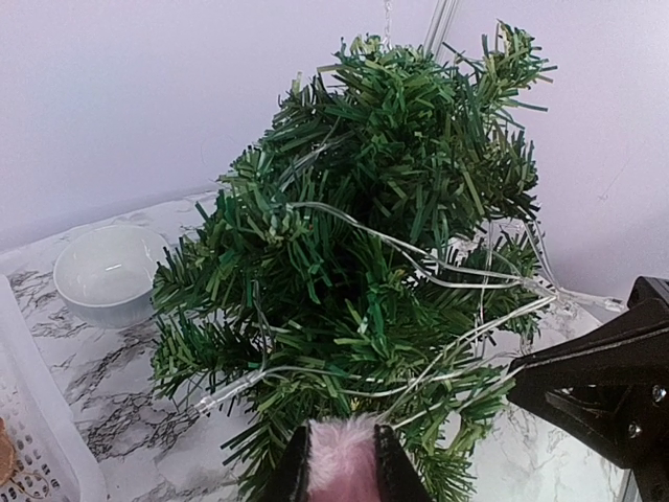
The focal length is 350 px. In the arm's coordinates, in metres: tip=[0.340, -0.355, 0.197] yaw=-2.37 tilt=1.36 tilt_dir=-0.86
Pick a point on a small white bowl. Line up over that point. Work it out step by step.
Small white bowl: at (106, 271)
Spot straight below the gripper: (344, 441)
Gap right in the image ≈ -0.214 m
Gap up in the image ≈ 0.199 m
Image right, in the arm's axes = (cos(yaw), sin(yaw)) = (cos(-2.37), sin(-2.37)) = (-0.717, -0.697)
Image up, in the arm's axes = (-sin(yaw), cos(yaw)) = (0.697, -0.717)
Move = gap right × image right + gap up × image up = -0.214 × (-0.717, -0.697) + 0.199 × (0.697, -0.717) = (0.292, 0.006) m
Target = tip + move = (0.340, -0.355) + (0.292, 0.006) = (0.632, -0.349) m
Distance to move = √(0.292² + 0.006²) = 0.292 m
Already lined up (within 0.02 m)? 0.292 ≥ 0.02, so no
